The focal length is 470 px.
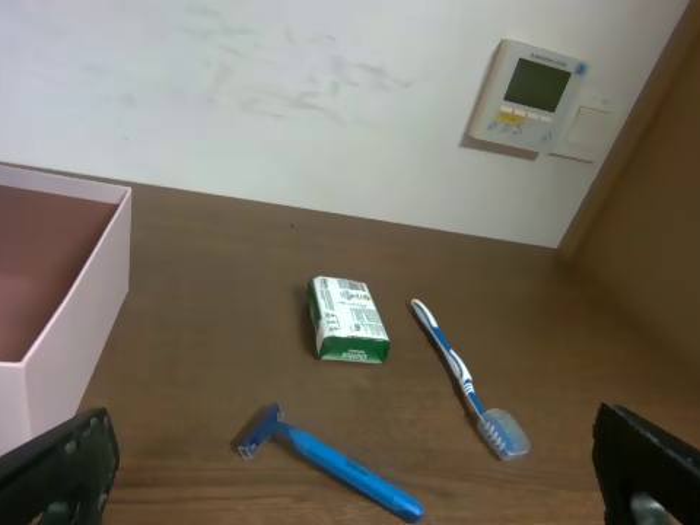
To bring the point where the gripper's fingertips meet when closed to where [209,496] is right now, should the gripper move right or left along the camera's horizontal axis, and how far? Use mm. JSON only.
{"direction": "left", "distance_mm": 76}

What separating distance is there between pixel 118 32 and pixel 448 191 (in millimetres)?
453

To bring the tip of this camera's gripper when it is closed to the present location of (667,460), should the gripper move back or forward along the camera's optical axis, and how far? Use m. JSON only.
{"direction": "back", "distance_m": 0.025}

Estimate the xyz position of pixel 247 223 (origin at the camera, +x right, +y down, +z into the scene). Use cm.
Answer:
(-12.2, -4.6, 55.9)

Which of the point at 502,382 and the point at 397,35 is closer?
the point at 502,382

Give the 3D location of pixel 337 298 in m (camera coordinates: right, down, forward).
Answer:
(-0.011, 0.031, 0.416)

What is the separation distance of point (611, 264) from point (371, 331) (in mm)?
487

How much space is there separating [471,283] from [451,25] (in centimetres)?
31.1

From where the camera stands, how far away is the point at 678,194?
0.61 metres

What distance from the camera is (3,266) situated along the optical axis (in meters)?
0.36

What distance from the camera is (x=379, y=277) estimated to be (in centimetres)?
53.4

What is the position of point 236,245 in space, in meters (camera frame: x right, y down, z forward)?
(-0.122, -0.018, 0.507)

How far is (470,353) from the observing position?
1.479 feet

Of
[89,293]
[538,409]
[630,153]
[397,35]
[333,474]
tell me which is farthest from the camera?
[630,153]

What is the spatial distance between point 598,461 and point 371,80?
55.4 cm

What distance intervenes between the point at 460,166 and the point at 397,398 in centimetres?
39.9

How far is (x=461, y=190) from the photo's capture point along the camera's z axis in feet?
2.25

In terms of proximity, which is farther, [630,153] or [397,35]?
[630,153]

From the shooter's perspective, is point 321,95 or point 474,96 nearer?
point 321,95

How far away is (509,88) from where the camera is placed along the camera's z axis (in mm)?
598

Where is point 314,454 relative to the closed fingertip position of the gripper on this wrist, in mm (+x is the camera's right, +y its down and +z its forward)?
(-20, 82, 191)

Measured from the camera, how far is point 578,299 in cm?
62.5

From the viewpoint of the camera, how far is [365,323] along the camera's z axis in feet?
1.30

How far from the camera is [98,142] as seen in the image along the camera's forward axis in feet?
1.79

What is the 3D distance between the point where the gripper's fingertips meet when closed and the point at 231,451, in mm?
221

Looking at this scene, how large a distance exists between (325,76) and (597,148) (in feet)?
1.37

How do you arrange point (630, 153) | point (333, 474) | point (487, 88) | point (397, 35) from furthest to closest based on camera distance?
point (630, 153)
point (487, 88)
point (397, 35)
point (333, 474)
